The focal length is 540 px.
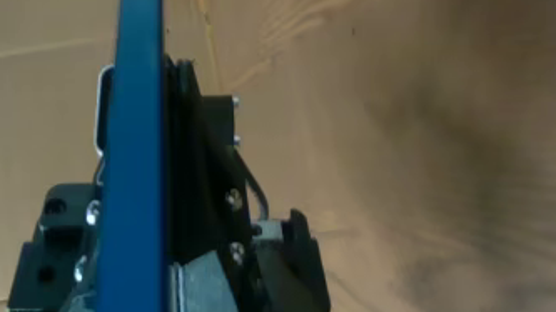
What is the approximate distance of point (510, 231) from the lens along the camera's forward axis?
12.33 inches

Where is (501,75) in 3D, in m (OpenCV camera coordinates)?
(0.108, -0.041, 0.290)

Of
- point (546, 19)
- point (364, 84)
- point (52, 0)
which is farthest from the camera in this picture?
point (52, 0)

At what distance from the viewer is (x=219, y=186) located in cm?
15.8

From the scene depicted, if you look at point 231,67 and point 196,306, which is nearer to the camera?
point 196,306

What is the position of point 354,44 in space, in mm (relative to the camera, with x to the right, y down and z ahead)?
(57, -87, 431)

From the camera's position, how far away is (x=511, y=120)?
0.292 m

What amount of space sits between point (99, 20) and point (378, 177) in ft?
1.872

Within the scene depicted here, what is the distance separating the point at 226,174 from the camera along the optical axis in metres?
0.160

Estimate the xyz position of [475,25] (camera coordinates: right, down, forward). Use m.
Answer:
(0.100, -0.069, 0.300)

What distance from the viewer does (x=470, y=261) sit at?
1.159 ft

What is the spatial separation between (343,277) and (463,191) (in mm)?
240

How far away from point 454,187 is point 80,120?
0.620 metres

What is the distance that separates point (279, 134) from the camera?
0.661m

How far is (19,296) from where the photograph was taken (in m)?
0.174

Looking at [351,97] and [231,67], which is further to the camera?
[231,67]

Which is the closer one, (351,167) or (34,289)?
(34,289)

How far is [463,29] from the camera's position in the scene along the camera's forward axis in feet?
1.012

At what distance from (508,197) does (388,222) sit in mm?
141

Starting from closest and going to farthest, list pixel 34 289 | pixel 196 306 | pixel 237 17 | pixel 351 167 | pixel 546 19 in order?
1. pixel 196 306
2. pixel 34 289
3. pixel 546 19
4. pixel 351 167
5. pixel 237 17

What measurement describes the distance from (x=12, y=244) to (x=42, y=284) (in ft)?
2.271

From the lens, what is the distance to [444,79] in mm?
334

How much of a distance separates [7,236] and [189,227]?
2.531 ft
